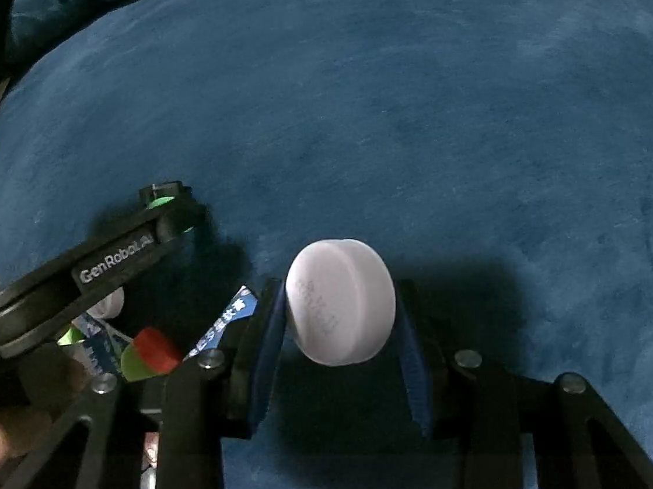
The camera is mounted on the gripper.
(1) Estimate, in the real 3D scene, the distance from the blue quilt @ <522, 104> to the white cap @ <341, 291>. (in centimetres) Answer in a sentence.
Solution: The direct distance between the blue quilt @ <522, 104> and the white cap @ <341, 291> works out to 16.8 cm.
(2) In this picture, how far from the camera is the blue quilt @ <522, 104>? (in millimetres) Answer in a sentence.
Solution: Measured from the camera, the blue quilt @ <522, 104> is 192 mm away.
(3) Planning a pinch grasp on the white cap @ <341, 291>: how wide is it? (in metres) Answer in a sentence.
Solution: The white cap @ <341, 291> is approximately 0.033 m in width.
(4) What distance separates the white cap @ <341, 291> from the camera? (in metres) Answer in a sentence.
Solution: The white cap @ <341, 291> lies at roughly 0.105 m from the camera.
